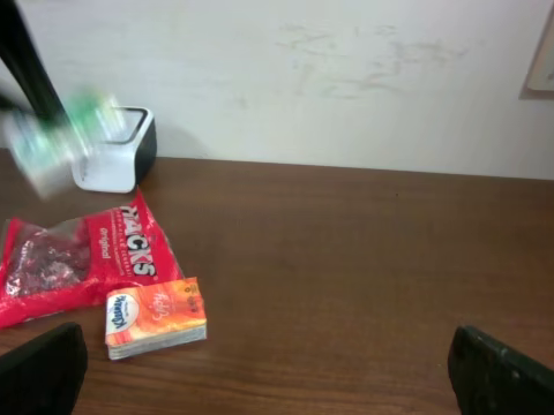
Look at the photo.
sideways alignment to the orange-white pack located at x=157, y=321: 0.084 metres to the left.
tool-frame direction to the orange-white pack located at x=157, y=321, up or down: Down.
